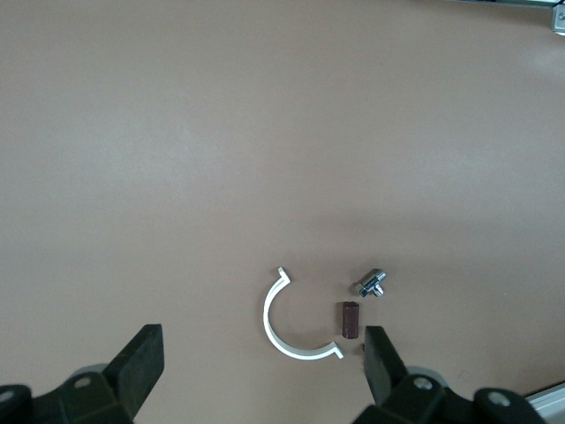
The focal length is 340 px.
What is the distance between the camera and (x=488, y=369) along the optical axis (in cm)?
66.2

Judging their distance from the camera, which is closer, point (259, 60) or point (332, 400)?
point (259, 60)

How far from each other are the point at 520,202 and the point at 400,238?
237 millimetres

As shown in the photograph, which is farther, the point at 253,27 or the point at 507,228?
the point at 507,228

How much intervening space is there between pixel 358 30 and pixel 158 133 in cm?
39.2

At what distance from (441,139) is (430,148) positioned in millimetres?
27

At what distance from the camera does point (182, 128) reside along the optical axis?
59.2cm

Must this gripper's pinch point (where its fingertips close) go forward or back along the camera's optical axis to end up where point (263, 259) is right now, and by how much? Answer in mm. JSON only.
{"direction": "forward", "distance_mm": 456}

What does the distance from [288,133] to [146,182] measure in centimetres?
26.3

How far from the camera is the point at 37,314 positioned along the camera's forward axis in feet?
2.00

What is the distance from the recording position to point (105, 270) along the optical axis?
609 mm

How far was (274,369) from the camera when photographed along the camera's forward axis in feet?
2.10

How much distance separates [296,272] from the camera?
0.63 m

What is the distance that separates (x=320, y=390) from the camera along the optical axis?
64.9 cm

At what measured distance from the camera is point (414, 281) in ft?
2.09

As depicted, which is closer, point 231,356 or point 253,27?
point 253,27

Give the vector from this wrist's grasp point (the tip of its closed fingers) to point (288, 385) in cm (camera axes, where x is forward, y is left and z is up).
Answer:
(48.0, -1.6, -25.9)

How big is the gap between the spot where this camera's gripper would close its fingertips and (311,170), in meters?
0.47

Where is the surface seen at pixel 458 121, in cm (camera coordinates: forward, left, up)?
(61.4, -31.3, 17.0)

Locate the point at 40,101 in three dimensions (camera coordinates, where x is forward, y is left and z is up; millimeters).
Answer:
(577, 417, 195)

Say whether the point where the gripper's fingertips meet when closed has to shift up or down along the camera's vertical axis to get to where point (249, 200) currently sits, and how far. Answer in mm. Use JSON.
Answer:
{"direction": "up", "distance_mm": 90}

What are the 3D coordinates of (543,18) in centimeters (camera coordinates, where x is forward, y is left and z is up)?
(60.5, -45.8, 35.1)

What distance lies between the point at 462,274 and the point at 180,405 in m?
0.58

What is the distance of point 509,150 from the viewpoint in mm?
623

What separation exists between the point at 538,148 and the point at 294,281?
512mm
